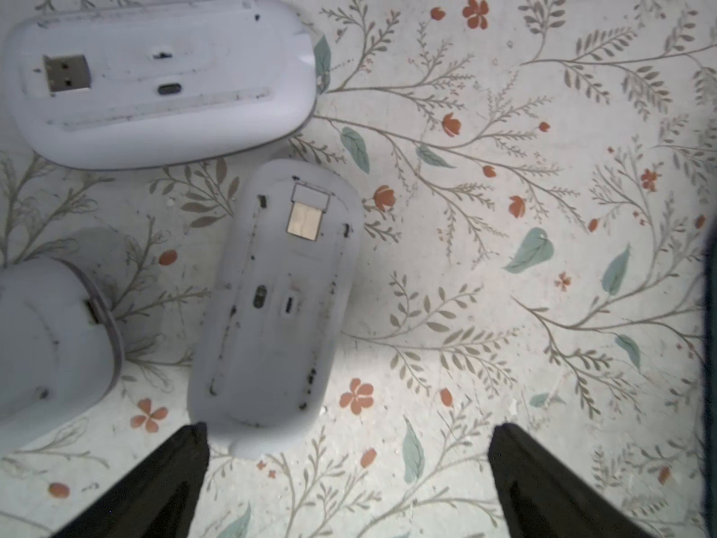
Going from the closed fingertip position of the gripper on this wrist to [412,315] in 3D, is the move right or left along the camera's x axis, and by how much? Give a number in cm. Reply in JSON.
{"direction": "right", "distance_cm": 3.2}

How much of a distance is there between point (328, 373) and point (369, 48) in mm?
147

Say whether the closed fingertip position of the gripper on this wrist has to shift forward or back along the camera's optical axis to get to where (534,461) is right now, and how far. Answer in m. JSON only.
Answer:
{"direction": "back", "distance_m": 0.018}

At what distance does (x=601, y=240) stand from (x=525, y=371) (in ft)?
0.284

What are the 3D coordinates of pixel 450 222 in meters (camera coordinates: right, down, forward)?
(0.048, -0.023, 0.162)

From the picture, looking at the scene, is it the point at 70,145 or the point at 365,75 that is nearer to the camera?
the point at 70,145

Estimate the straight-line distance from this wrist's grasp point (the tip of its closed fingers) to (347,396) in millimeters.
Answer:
53

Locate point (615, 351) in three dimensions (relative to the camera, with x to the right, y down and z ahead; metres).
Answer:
(0.153, 0.046, 0.187)

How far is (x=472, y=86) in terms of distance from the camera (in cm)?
16.5

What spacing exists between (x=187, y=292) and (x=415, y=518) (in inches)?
6.06

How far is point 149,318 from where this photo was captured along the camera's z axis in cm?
12.7

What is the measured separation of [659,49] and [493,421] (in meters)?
0.238

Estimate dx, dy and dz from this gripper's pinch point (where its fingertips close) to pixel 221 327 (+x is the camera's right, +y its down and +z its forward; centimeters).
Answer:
(-4.7, -3.0, 1.5)

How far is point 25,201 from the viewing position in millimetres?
116

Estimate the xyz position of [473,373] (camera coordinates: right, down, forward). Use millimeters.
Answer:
(61, 52, 164)

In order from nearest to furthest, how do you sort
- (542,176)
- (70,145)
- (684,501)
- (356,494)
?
(70,145), (356,494), (542,176), (684,501)

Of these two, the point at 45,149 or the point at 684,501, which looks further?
the point at 684,501

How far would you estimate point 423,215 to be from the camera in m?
0.158

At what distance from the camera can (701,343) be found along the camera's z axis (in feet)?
0.668

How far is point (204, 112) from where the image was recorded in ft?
0.358

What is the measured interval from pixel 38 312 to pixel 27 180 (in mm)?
59

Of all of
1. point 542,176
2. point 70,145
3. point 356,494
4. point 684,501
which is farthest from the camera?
point 684,501

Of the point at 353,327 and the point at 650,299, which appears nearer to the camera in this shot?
the point at 353,327

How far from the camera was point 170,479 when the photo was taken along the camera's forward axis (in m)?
0.076

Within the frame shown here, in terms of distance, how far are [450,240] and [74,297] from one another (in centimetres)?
16.0

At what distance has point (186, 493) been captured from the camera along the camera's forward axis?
0.084 m

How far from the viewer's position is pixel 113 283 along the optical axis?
0.123 metres
